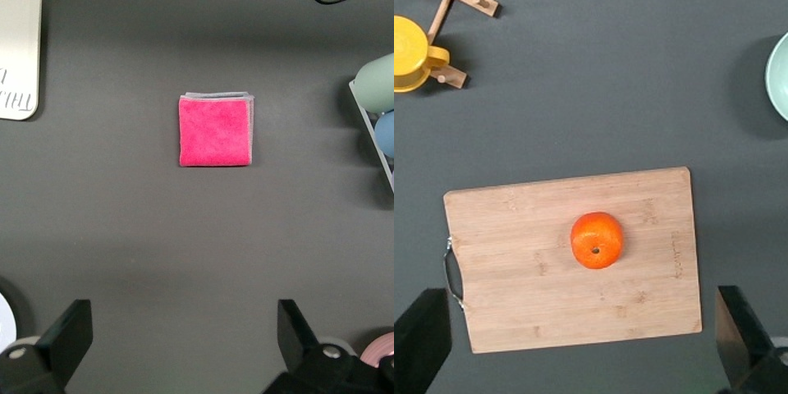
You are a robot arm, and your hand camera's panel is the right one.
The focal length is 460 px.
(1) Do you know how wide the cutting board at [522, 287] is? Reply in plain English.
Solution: Edge to edge, the cutting board at [522, 287] spans 326 mm.
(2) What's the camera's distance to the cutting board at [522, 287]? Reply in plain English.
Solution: Along the camera's viewing axis, the cutting board at [522, 287] is 640 mm out.
